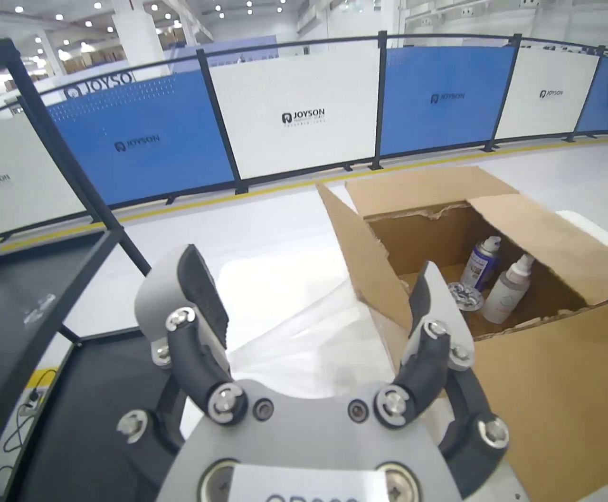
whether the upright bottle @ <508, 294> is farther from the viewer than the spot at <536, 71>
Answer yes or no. no
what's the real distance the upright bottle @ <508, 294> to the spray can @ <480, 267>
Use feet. About 0.2 ft.
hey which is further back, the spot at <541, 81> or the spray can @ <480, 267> That would be the spot at <541, 81>.
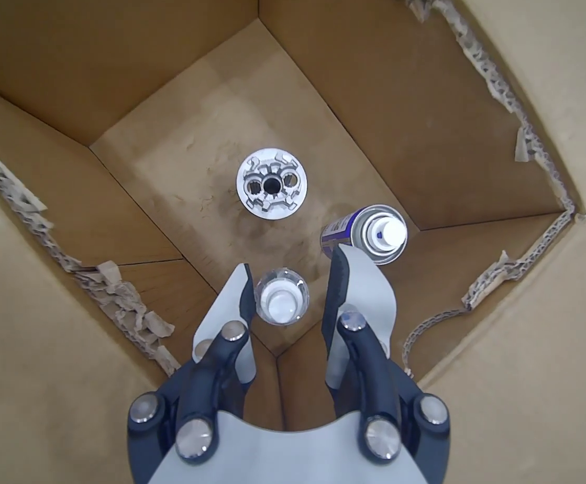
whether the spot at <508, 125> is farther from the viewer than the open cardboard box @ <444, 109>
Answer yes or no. no
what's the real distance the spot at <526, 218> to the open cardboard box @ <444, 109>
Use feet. About 0.3 ft.
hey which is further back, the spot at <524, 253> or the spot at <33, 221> That would be the spot at <524, 253>.
